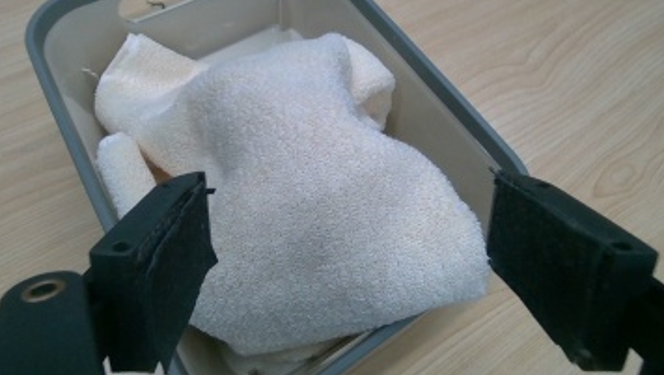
The z-distance from the camera to the spot at x=0, y=0 is 33.9 cm.
The spot at x=299, y=327 is at a depth of 16.7 cm.
The distance separating the spot at x=332, y=202 and the spot at x=15, y=138 is roughly 27.9 cm.
